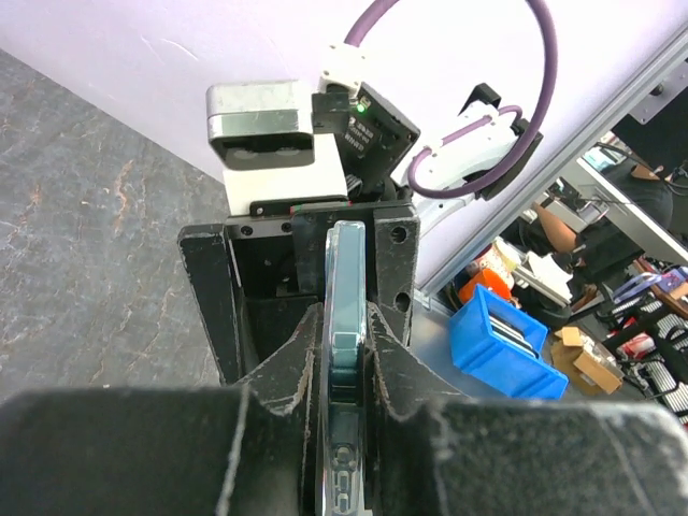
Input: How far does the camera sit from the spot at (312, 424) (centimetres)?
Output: roughly 8.0 centimetres
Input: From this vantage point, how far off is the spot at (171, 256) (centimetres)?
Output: roughly 61.7 centimetres
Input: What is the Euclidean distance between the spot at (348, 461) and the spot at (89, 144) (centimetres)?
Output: roughly 75.2 centimetres
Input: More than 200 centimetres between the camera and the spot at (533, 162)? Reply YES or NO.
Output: NO
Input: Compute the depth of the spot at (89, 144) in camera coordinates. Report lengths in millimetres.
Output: roughly 677 millimetres
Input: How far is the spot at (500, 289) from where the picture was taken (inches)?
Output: roughly 37.3 inches
